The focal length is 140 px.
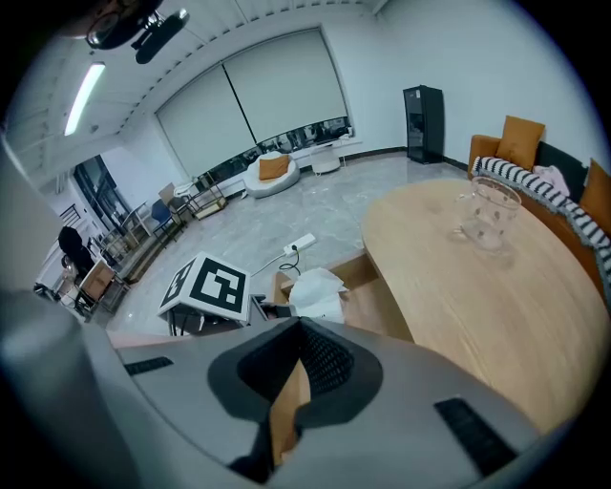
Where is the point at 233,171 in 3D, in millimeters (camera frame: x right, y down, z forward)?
(-1424, -1580, 2580)

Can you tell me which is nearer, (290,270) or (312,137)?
(290,270)

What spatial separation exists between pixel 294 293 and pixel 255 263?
0.802 meters

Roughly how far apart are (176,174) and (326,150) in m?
3.134

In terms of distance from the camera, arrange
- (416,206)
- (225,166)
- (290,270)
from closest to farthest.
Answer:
(416,206), (290,270), (225,166)

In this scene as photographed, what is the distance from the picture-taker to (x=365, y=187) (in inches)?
53.13

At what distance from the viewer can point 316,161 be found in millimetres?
1993

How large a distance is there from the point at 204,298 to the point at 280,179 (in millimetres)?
2163

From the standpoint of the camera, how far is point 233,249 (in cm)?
125.0

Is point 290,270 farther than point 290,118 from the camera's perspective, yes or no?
No

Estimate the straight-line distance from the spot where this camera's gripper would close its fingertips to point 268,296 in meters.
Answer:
0.713

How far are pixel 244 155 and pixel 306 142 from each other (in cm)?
119.6

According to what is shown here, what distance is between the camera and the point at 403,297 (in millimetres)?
149

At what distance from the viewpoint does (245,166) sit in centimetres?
253.6

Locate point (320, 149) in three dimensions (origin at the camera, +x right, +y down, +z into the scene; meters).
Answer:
(0.274, -1.607, 2.062)

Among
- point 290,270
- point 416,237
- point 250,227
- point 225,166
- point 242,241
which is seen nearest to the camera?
point 416,237

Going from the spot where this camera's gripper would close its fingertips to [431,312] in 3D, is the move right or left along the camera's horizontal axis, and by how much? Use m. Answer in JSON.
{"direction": "right", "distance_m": 0.151}

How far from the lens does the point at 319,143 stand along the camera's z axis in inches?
79.33

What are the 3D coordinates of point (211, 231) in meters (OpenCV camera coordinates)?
(-1.281, -0.241, 1.817)

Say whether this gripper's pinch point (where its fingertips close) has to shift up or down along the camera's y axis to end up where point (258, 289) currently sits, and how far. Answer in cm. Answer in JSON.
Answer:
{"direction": "down", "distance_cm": 19.0}

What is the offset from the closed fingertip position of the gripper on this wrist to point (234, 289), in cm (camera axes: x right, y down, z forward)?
(-6.6, -1.0, 3.5)

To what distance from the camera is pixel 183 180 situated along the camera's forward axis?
2465 mm

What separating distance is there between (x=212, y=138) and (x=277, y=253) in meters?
2.823

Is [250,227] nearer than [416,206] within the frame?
No

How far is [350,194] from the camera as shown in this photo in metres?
1.322

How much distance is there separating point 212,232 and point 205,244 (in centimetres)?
28.0

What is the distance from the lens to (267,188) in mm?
1981
